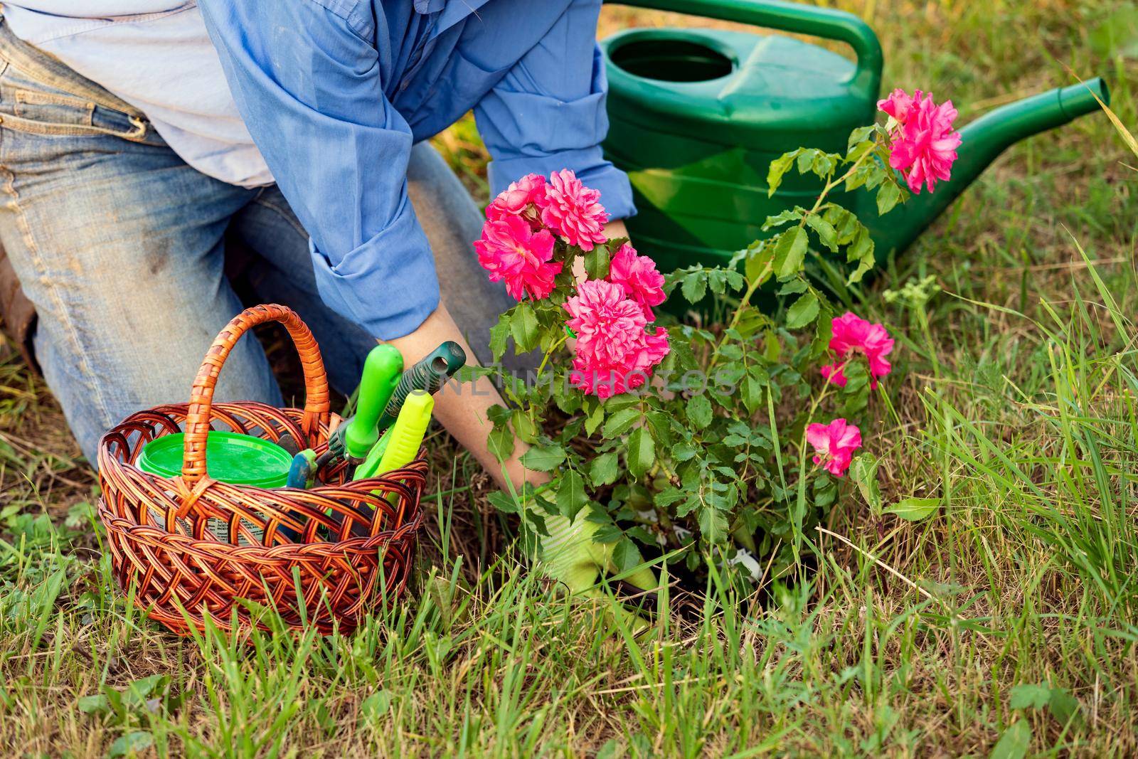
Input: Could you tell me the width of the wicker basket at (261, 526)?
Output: About 0.25 m.
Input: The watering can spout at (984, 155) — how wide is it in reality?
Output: About 0.04 m.
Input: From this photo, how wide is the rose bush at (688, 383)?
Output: About 0.37 m.
